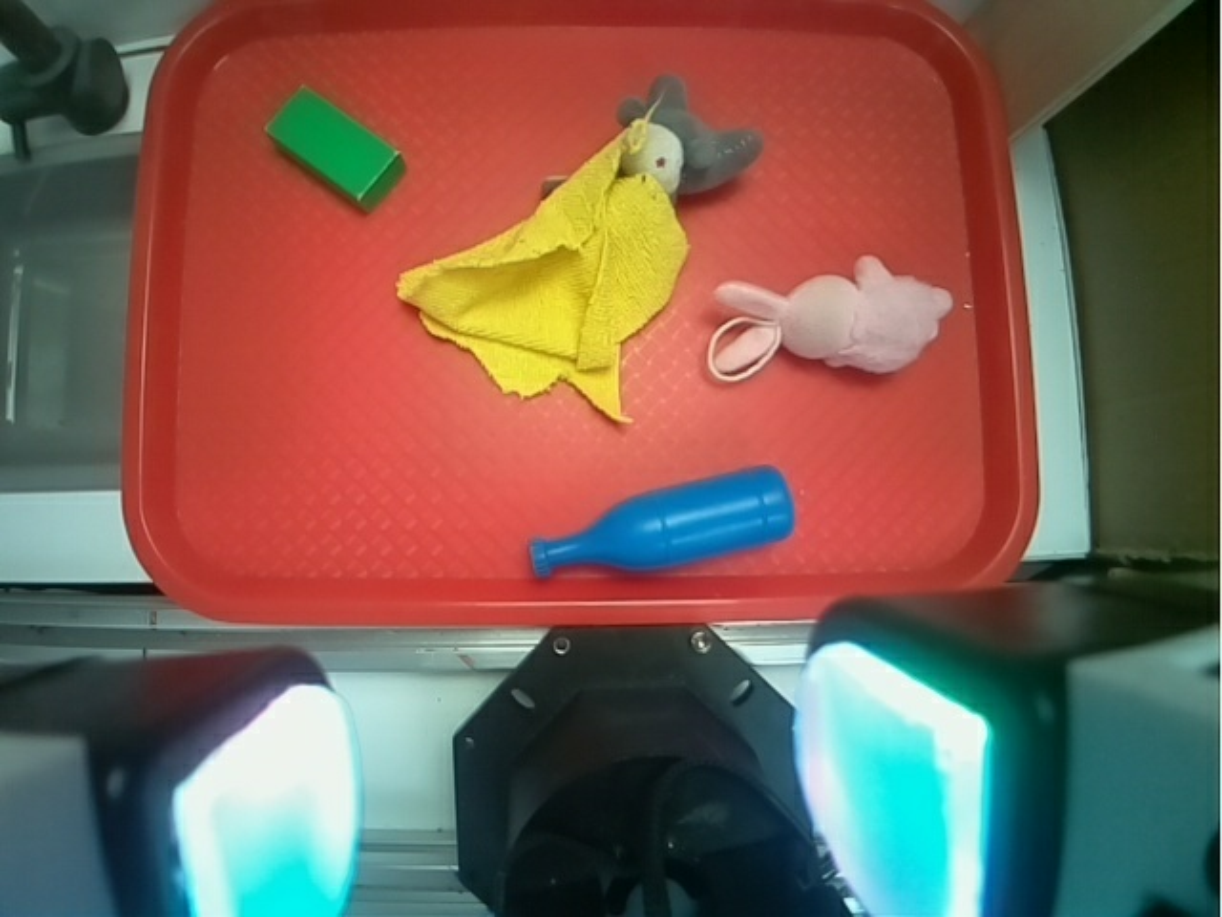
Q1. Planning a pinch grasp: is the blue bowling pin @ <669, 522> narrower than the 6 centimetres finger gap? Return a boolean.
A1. True

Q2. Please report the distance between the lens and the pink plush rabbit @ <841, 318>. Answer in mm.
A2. The pink plush rabbit @ <841, 318> sits about 259 millimetres away.

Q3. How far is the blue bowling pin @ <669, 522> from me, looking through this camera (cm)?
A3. Approximately 25.5 centimetres.

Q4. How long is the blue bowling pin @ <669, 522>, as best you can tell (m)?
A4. I'd say 0.111 metres.

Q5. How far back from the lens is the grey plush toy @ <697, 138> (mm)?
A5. 254 millimetres.

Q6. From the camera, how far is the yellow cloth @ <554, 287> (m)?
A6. Around 0.266 metres.

